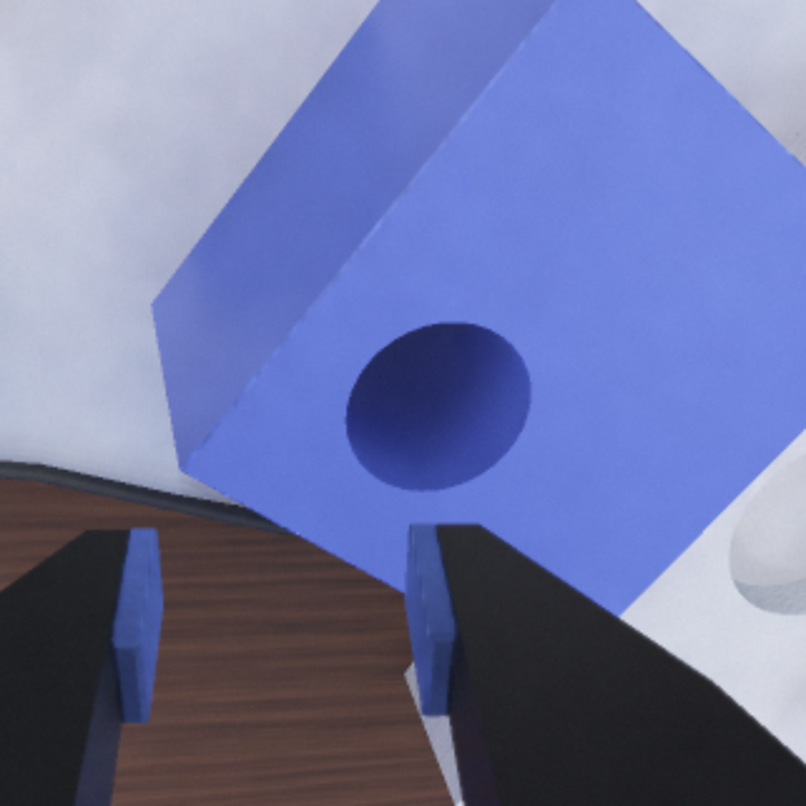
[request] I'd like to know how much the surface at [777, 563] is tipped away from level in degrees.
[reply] 0°
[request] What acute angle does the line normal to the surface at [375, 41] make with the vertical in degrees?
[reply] 90°
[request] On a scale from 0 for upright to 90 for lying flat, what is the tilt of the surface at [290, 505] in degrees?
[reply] 90°
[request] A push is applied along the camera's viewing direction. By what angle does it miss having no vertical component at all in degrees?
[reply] 57°
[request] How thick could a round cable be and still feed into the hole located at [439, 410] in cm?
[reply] 3.2 cm
